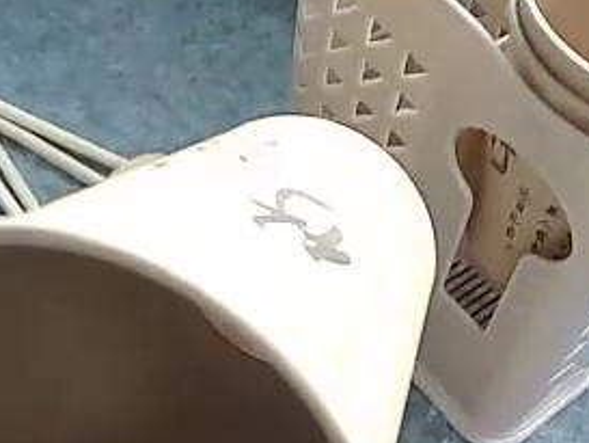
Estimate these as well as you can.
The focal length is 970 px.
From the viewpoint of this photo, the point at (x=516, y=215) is 0.288m away.
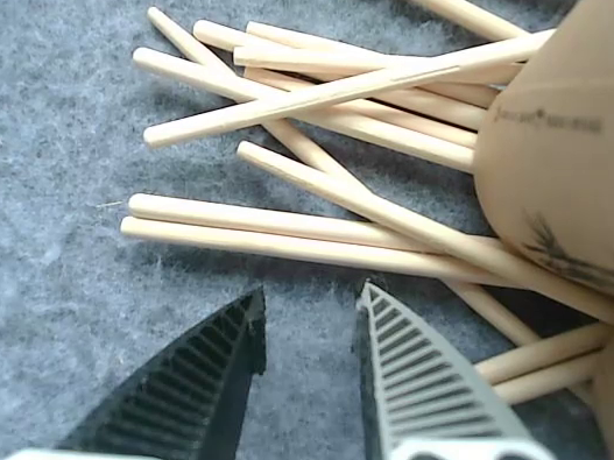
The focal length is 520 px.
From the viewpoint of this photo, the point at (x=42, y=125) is 0.140m away.
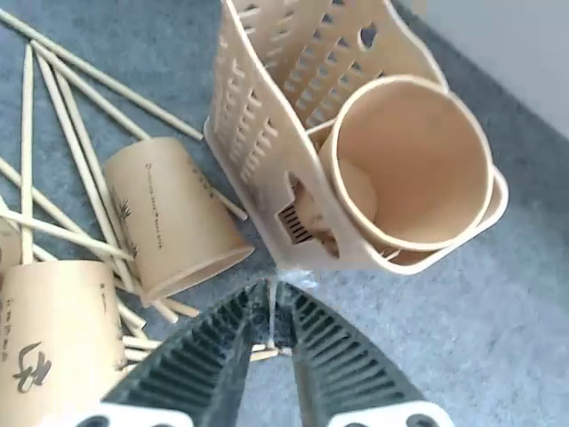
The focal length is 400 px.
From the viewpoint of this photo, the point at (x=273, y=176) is 0.218m away.
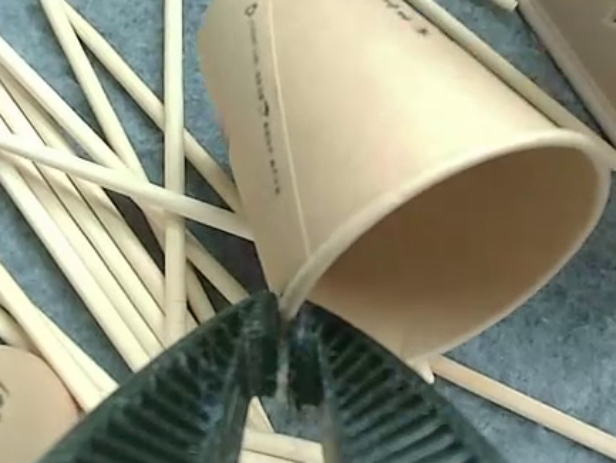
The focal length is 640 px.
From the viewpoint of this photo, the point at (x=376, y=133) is 0.106m away.
